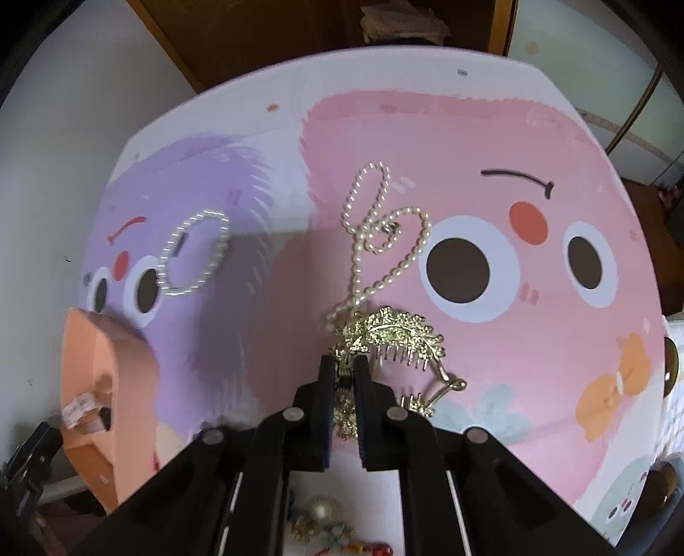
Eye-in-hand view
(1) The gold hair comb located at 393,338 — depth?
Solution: 14 centimeters.
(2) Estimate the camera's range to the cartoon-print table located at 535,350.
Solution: Its depth is about 13 centimeters.
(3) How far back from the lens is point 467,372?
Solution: 13 centimeters from the camera.
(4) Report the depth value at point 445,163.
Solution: Around 16 centimeters.
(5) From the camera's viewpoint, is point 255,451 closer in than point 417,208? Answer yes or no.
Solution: yes
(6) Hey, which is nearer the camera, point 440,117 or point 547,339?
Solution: Point 547,339 is closer to the camera.
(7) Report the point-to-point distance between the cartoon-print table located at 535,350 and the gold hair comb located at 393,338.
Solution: It comes to 9 centimeters.
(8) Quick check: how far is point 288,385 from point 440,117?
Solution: Roughly 24 centimeters in a straight line.
